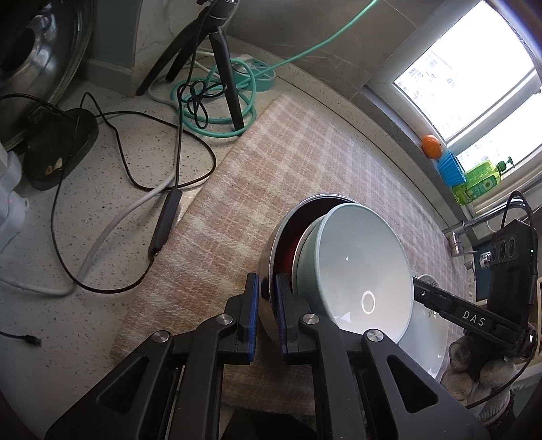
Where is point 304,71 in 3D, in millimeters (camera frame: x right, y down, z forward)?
(89, -364, 390)

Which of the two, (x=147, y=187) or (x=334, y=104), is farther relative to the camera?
(x=334, y=104)

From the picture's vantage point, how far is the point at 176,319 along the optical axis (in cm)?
14.9

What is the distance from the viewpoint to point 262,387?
15.3 cm

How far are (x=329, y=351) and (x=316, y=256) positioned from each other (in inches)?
2.23

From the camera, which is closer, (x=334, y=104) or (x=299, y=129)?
(x=299, y=129)

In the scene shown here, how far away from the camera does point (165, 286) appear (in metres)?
0.152

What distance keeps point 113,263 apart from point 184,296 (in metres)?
0.086

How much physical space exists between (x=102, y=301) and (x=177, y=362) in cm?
14.9

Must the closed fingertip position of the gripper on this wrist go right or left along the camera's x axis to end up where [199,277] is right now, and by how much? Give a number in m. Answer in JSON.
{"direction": "left", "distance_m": 0.058}

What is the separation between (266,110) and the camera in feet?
0.903

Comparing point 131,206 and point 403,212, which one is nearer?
point 131,206

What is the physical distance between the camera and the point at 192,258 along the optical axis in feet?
0.562

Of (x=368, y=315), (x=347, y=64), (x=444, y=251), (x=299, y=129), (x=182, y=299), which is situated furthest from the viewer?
(x=444, y=251)

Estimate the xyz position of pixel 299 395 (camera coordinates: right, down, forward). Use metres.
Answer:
(0.033, 0.176, 0.160)

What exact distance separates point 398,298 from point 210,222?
0.181 meters

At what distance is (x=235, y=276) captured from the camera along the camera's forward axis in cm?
18.3

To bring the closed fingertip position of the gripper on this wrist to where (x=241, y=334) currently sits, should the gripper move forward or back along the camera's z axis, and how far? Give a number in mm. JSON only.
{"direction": "back", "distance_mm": 57}

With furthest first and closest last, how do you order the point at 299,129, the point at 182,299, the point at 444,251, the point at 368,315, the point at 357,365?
the point at 444,251
the point at 299,129
the point at 182,299
the point at 368,315
the point at 357,365

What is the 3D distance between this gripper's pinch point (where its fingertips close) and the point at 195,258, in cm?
7.5

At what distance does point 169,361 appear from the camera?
61mm

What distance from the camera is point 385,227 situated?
0.507 ft

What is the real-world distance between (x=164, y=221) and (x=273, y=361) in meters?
0.169

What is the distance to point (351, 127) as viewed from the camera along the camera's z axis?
452 mm

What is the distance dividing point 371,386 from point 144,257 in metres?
0.207

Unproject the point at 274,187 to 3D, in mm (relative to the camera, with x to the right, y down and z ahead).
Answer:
(9, -43, 235)

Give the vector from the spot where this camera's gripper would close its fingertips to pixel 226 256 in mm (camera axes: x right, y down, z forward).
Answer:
(-37, -7, 56)
